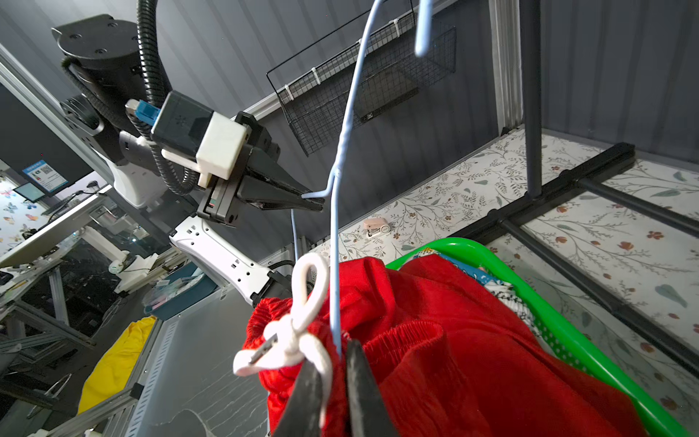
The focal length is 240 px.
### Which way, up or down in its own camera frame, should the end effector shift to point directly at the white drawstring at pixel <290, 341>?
up

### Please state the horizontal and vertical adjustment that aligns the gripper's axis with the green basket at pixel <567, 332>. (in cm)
right by 24.1, down by 13.3

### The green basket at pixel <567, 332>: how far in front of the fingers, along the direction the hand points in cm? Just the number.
11.9

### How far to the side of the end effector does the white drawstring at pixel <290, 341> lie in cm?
left by 1.7

